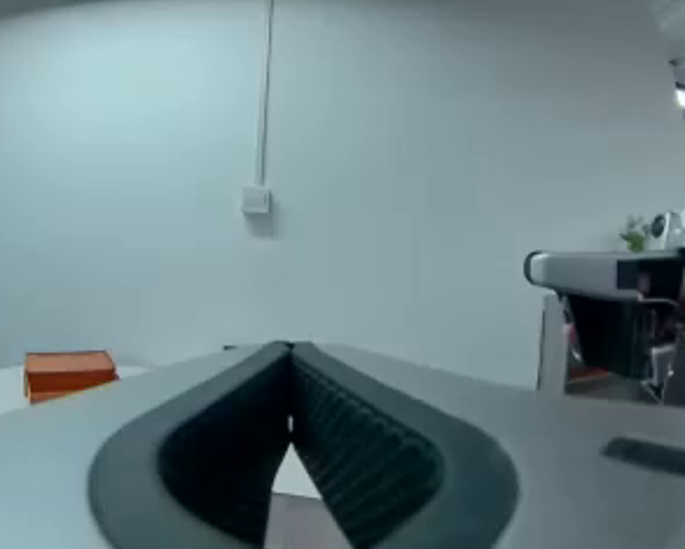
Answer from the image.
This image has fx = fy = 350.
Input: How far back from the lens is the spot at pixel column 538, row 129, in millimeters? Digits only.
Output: 1227
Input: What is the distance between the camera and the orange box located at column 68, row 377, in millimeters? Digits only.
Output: 801
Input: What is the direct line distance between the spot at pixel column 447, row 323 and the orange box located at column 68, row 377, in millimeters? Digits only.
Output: 1149
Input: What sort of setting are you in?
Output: An indoor room
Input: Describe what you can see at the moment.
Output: Two dark, ribbed gripper fingers meet in the foreground before a pale wall with a small white fitting and a vertical conduit, with an orange box to the left and a grey and black piece of equipment near a small green plant to the right.
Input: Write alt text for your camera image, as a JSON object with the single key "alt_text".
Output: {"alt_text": "Wrist camera view past dark gripper fingers toward a plain pale wall, with an orange box at left and dark equipment at right."}
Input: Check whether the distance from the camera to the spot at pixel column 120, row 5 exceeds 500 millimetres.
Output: yes
